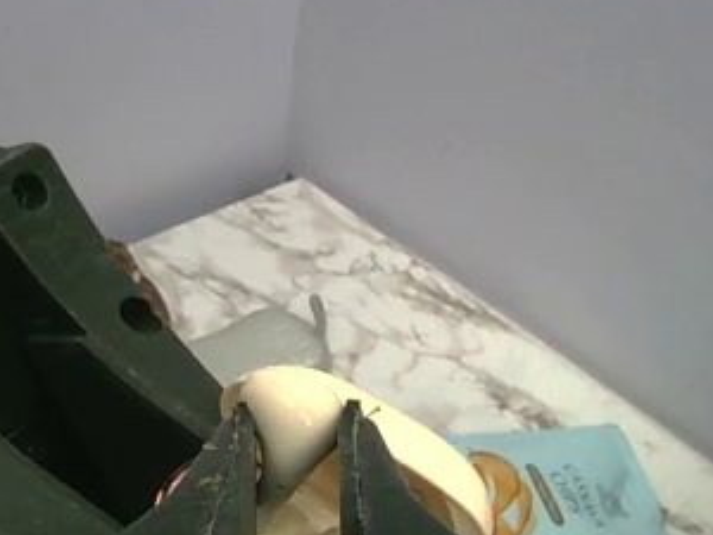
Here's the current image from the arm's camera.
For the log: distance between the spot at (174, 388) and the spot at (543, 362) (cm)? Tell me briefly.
Around 72.1 cm, point to point.
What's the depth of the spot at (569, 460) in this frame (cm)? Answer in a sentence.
Its depth is about 73.0 cm.
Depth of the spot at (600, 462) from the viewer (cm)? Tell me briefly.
Approximately 74.2 cm.
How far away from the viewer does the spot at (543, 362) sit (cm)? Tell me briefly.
Depth: 86.9 cm.
